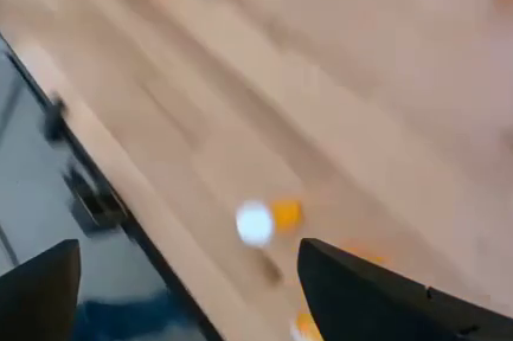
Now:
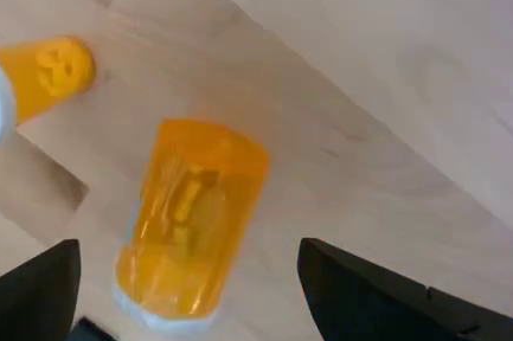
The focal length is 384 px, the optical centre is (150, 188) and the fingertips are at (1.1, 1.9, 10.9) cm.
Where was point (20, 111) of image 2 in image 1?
[276, 230]
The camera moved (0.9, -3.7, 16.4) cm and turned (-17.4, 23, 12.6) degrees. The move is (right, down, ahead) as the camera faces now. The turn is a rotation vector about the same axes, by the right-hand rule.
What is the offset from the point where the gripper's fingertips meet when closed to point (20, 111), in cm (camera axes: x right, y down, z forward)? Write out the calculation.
In image 1: (276, 230)
Lens distortion: small
Corrected for the turn = (276, 230) rotated by (17.4, -23, -12.6) degrees = (111, 101)
Parallax in x = 111 - 20 = 91 px
Pixels from centre = 111 - 150 = -39 px
Depth = (focal length * move right - pixels from centre * move ahead) / parallax = (384 * 0.9 - (-39) * 16.4) / 91 = (345.6 - (-639.6)) / 91 = 985.2 / 91 = 10.8 cm
Right of the camera = (x - centre x) * depth / focal length = (20 - 150) * 10.8 / 384 = -3.7 cm
Down from the camera = (y - centre y) * depth / focal length = (111 - 188) * 10.8 / 384 = -2.2 cm
From the fingertips = (right, down, depth) - fingertips = (-3.7, -2.2, 10.8) - (1.1, 1.9, 10.9) = (-4.8, -4.1, -0.1) cm
Between the fingers? no
